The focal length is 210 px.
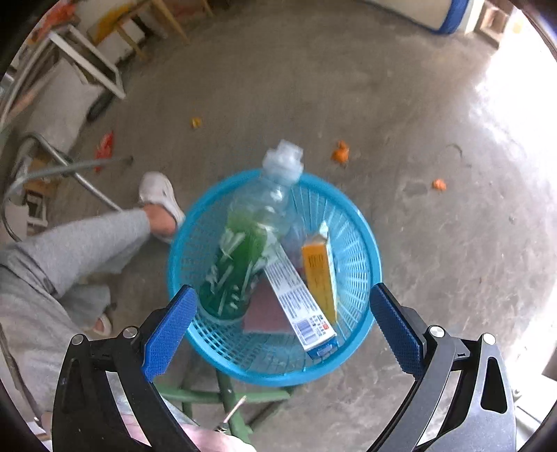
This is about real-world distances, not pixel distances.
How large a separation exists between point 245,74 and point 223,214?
0.574 m

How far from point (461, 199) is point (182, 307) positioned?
56.5 cm

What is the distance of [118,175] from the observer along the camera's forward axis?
61.7cm

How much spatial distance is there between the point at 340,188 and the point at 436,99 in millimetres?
447

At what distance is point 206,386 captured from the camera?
41.8 cm

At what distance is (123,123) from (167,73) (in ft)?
1.020

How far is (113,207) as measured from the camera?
394mm

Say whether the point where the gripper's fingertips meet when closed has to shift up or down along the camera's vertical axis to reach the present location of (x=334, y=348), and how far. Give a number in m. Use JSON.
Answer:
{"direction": "down", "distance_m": 0.090}

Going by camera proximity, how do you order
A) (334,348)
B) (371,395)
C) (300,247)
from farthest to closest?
(371,395) > (300,247) > (334,348)

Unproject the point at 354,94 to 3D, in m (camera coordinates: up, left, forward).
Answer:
(0.366, -0.190, 0.478)

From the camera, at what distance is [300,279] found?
23.9cm

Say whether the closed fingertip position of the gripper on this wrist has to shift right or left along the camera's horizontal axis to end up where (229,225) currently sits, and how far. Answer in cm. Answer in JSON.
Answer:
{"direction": "left", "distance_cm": 6.0}

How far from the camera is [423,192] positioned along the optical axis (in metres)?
0.406

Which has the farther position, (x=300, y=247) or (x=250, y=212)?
(x=300, y=247)

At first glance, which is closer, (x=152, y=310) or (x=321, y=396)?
(x=321, y=396)

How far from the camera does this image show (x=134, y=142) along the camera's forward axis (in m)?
0.631

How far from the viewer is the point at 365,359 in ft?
1.214

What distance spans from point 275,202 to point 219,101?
553 mm

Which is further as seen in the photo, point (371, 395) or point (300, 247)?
point (371, 395)

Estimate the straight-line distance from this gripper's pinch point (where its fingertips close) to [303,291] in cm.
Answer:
10.4

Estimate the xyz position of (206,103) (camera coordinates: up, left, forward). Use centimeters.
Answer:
(40.8, 25.4, 57.6)

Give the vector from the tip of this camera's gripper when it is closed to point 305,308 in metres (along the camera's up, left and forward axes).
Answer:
(-0.046, -0.021, 0.082)

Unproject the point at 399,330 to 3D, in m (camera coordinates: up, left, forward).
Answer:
(-0.044, -0.050, 0.076)

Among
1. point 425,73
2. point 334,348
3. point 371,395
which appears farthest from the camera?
point 425,73

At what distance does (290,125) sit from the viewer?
0.496 meters

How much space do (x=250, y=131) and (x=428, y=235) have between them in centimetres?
50.0

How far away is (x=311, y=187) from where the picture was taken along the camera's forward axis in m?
0.233
